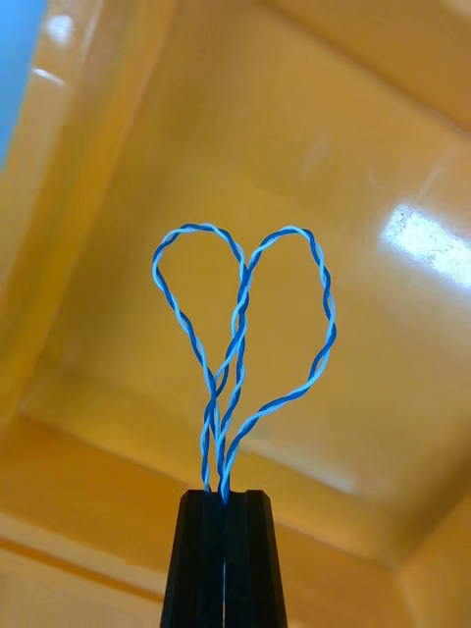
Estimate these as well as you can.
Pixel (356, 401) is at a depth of 24.2 centimeters.
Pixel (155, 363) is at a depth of 23.6 centimeters.
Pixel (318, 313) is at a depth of 22.3 centimeters.
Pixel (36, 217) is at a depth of 16.8 centimeters.
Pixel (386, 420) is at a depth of 24.6 centimeters.
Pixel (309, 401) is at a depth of 24.2 centimeters.
